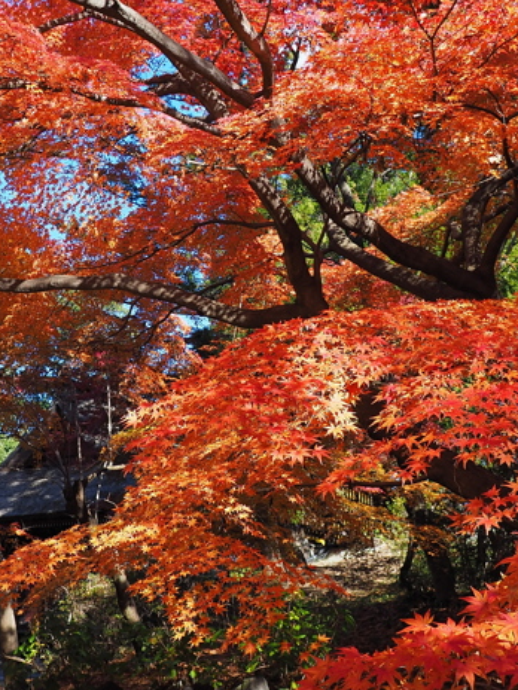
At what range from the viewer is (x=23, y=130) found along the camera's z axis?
27.0 feet

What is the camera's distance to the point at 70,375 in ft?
44.6

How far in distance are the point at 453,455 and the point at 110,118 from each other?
4.22 m

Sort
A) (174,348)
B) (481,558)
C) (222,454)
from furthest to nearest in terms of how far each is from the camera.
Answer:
(174,348), (481,558), (222,454)

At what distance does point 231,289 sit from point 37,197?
2821 millimetres

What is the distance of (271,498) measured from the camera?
893cm

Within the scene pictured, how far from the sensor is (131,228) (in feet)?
30.7

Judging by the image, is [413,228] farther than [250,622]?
Yes

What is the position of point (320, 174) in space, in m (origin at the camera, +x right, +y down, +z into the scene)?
(0.52, -1.44, 6.85)

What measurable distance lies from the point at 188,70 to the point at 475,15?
2.43 metres

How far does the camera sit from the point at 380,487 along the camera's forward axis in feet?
25.7

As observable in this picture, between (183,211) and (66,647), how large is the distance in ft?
22.5

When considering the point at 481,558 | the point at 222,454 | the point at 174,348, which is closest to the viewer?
the point at 222,454

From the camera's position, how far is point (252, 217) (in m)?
9.58

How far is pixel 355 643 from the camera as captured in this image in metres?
10.4

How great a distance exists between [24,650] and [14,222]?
592 centimetres

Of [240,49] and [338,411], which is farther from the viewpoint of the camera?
[240,49]

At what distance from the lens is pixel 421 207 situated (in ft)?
30.7

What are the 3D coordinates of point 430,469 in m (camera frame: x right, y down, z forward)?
(1.45, 1.06, 6.61)

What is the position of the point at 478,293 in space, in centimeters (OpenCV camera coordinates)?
(196, -44, 715)

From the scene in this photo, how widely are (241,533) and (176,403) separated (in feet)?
12.3

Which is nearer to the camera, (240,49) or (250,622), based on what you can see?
(250,622)

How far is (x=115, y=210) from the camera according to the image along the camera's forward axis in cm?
1099
